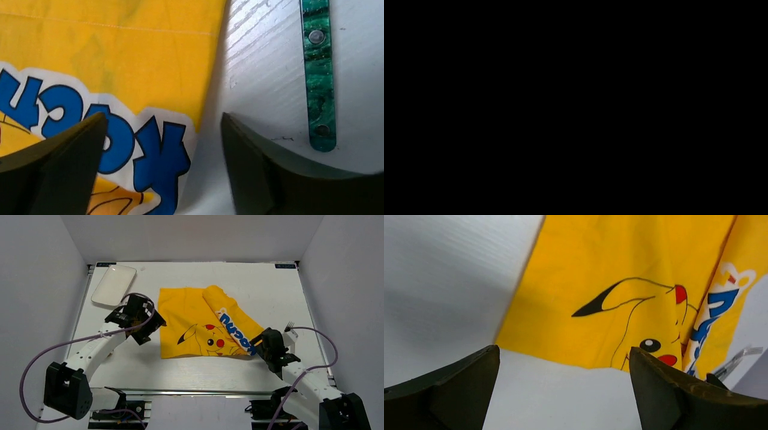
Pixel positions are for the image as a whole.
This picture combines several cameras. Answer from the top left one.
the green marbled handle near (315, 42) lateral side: right
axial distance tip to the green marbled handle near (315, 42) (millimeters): 13
